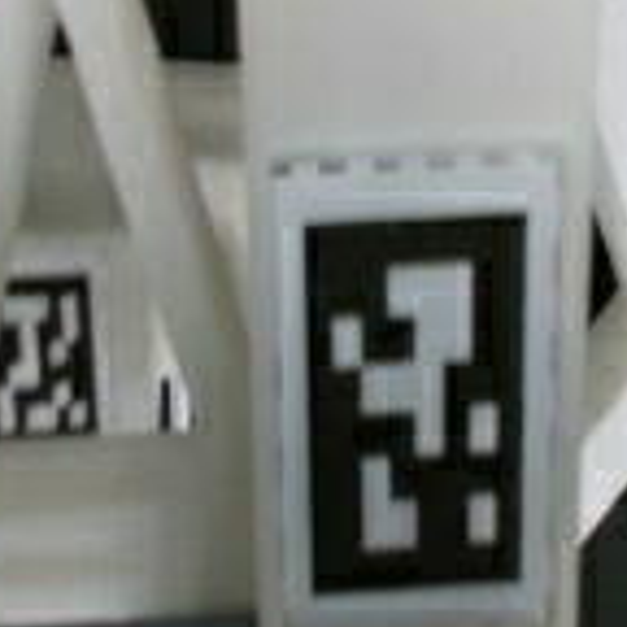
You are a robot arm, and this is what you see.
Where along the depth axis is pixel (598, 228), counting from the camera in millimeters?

248mm

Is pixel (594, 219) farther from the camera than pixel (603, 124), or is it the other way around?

Pixel (594, 219)

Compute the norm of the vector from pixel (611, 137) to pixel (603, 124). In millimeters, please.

4mm

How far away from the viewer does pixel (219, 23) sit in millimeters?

216mm

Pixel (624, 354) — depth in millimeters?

239mm

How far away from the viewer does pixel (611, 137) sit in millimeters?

213mm

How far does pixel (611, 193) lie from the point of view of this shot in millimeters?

224mm

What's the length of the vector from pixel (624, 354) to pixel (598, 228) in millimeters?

28mm

